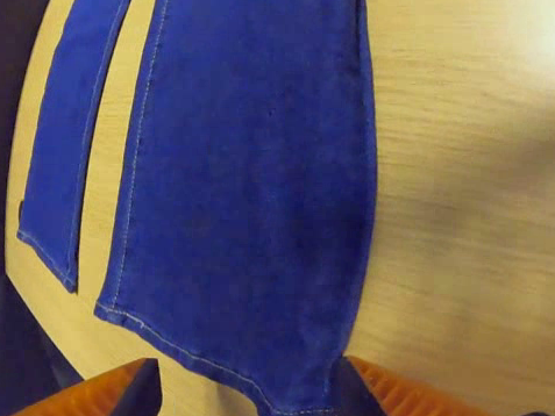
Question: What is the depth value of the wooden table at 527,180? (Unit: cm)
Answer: 11.2 cm.

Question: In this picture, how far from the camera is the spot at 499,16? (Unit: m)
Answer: Estimated at 0.111 m.

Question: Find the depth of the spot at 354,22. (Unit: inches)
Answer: 5.9 in or so.

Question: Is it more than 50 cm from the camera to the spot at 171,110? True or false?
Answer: False

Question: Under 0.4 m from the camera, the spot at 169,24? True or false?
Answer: True

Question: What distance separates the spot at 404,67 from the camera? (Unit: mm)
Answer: 140 mm or so.

